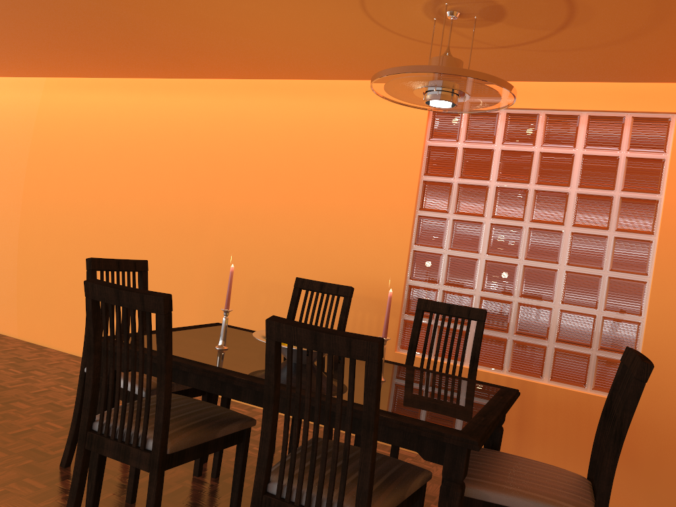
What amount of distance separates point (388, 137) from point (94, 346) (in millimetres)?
1882

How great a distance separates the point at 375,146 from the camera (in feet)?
9.95

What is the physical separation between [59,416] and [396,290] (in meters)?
1.71

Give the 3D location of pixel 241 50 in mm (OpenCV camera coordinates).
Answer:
(-399, -838, 2418)

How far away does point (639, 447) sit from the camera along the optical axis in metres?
2.48

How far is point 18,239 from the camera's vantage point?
414cm

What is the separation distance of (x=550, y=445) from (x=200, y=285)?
2.07 meters

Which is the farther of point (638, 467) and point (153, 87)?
point (153, 87)

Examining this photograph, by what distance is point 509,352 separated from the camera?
2726 millimetres

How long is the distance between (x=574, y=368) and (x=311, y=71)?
1766mm

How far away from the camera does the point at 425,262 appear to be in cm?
291

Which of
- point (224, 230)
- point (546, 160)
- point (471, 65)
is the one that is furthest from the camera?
point (224, 230)

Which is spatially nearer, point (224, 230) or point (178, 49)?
point (178, 49)

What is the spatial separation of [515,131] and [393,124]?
61 cm

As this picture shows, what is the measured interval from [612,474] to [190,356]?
1.21m

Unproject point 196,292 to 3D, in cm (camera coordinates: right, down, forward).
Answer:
(-84, 23, 348)

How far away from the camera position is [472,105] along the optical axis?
1843 millimetres

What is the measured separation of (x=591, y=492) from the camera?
1.58 meters

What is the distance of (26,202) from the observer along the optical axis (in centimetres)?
413

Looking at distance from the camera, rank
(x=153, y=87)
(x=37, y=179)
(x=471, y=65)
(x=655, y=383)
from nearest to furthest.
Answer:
1. (x=471, y=65)
2. (x=655, y=383)
3. (x=153, y=87)
4. (x=37, y=179)

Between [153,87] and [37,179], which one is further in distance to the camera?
[37,179]

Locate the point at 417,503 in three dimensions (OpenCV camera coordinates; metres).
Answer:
(0.22, 0.68, 1.59)

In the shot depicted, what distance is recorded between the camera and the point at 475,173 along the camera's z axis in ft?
9.28
